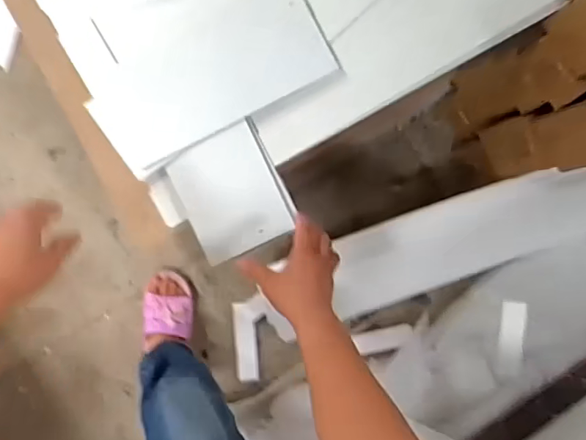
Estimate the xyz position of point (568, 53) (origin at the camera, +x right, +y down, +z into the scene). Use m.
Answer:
(0.395, -0.245, 0.819)

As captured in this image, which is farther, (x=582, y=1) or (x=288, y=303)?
(x=582, y=1)

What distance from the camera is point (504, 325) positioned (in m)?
1.097

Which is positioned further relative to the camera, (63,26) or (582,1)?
(582,1)

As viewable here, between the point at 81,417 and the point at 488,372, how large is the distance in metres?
0.864

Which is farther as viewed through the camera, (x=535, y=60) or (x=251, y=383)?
(x=251, y=383)

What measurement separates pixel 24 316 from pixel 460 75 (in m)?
1.009

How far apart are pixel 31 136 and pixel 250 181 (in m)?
0.598

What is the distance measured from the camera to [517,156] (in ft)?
3.366

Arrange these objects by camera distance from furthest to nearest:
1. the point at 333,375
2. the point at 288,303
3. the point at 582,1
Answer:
the point at 582,1, the point at 288,303, the point at 333,375

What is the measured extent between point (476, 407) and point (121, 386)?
0.767 meters

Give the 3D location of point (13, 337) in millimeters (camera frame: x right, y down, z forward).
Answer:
(-593, 252, 963)

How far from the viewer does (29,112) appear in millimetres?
961

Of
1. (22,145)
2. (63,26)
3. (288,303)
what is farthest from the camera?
(22,145)

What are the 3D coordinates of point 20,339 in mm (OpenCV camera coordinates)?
(-578, 257, 968)

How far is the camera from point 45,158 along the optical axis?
974 mm

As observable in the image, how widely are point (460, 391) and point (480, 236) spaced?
34.9 cm

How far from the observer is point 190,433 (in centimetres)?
61.3

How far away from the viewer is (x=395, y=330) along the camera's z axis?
111.4cm

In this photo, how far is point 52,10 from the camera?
600 mm

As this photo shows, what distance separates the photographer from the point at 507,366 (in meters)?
1.109

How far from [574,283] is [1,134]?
1328 millimetres

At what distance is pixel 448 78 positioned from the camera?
105.3 cm
